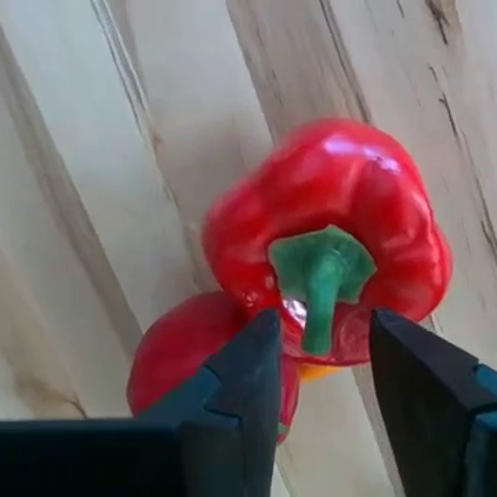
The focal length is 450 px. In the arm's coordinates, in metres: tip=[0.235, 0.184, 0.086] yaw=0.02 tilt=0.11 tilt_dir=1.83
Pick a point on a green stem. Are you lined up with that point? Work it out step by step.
Green stem: pixel (316, 282)
Where the gripper would land: (332, 313)
Error right in the image ≈ -0.004 m
Error up in the image ≈ 0.006 m
Image right, in the arm's axes = (cos(yaw), sin(yaw)) = (cos(0.02), sin(0.02)) = (1.000, 0.020)
Image up, in the arm's axes = (-sin(yaw), cos(yaw)) = (-0.020, 1.000)
Move = error right × image right + error up × image up = -0.004 × (1.000, 0.020) + 0.006 × (-0.020, 1.000) = (-0.004, 0.006) m
New position = tip + move = (0.235, 0.184) + (-0.004, 0.006) = (0.231, 0.190) m
Length of the move = √((-0.004)² + 0.006²) = 0.007 m
Lined up (within 0.02 m)? 0.007 < 0.02, so yes
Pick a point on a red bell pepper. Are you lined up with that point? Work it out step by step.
Red bell pepper: pixel (323, 256)
Where the gripper would land: (332, 313)
Error right in the image ≈ -0.003 m
Error up in the image ≈ 0.013 m
Image right, in the arm's axes = (cos(yaw), sin(yaw)) = (cos(0.02), sin(0.02)) = (1.000, 0.020)
Image up, in the arm's axes = (-sin(yaw), cos(yaw)) = (-0.020, 1.000)
Move = error right × image right + error up × image up = -0.003 × (1.000, 0.020) + 0.013 × (-0.020, 1.000) = (-0.003, 0.013) m
New position = tip + move = (0.235, 0.184) + (-0.003, 0.013) = (0.232, 0.197) m
Length of the move = √((-0.003)² + 0.013²) = 0.013 m
Lined up (within 0.02 m)? 0.013 < 0.02, so yes
